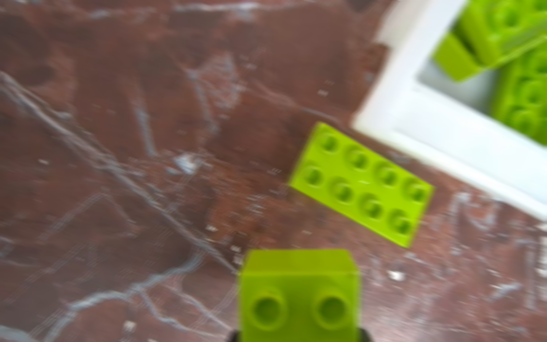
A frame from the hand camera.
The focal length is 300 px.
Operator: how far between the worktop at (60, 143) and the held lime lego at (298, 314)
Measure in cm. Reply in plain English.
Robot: Straight-line distance, the worktop at (60, 143) to the held lime lego at (298, 314): 14.0 cm.
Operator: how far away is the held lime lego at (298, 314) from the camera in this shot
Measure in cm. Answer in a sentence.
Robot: The z-distance from the camera to the held lime lego at (298, 314) is 7.6 cm.
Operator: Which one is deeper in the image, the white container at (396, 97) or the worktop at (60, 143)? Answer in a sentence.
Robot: Of the worktop at (60, 143) and the white container at (396, 97), the camera is farther from the worktop.
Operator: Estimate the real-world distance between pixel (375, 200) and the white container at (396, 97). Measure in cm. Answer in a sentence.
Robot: The distance from pixel (375, 200) to the white container at (396, 97) is 4.4 cm.
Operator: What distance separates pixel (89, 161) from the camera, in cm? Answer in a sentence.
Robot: Pixel (89, 161) is at a depth of 15.3 cm.
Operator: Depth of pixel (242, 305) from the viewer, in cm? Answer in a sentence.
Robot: Looking through the camera, pixel (242, 305) is about 7.6 cm away.
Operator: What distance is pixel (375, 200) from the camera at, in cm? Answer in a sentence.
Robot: The camera is separated from pixel (375, 200) by 13.4 cm.
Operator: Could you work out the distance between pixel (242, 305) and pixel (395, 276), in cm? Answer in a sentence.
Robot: Measured in 3D, the distance from pixel (242, 305) to pixel (395, 276) is 11.2 cm.
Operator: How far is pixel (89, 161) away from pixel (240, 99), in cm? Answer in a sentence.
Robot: The actual distance between pixel (89, 161) and pixel (240, 99) is close to 7.8 cm.
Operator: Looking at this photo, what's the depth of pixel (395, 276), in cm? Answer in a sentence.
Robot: In camera coordinates, pixel (395, 276) has a depth of 15.7 cm.
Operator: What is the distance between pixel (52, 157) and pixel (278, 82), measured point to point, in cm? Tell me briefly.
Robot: Straight-line distance, pixel (52, 157) to pixel (278, 82): 11.4 cm.
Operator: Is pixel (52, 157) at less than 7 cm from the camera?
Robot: no
